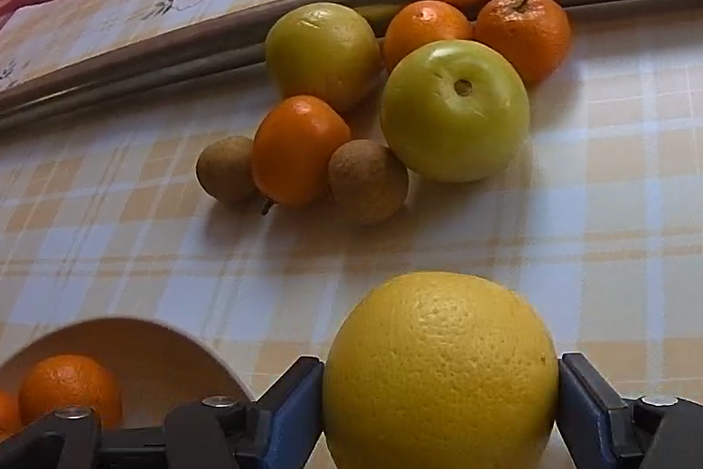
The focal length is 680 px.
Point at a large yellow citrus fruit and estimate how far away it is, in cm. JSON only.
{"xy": [441, 399], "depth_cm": 11.3}
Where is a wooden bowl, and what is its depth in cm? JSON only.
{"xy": [161, 350], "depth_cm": 20.5}
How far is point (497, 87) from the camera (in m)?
0.206
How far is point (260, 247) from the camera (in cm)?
25.0
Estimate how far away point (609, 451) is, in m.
0.094
